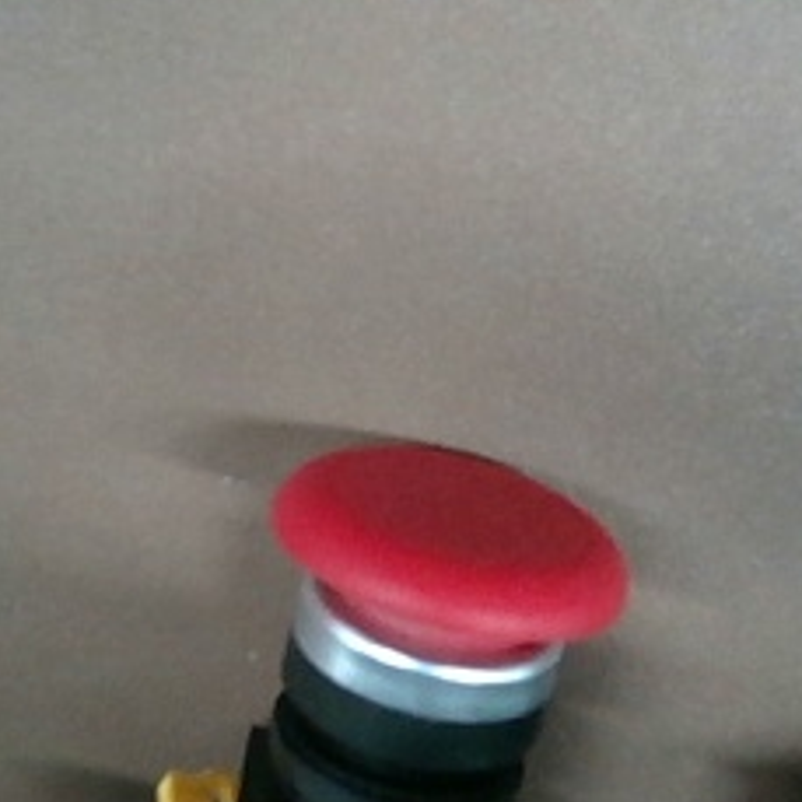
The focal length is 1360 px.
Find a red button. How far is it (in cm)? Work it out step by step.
Pixel: (460, 562)
Edges: (274, 520), (624, 591)
Span in the image = √((624 − 274)² + (591 − 520)²) = 357 px
True span ≈ 3.7 cm
Distance from the camera = focal length × true span ÷ span in the image = 1360 × 3.7 ÷ 357 = 14.1 cm
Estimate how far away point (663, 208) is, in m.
0.155
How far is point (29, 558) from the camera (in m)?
0.165
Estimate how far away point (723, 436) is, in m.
0.161
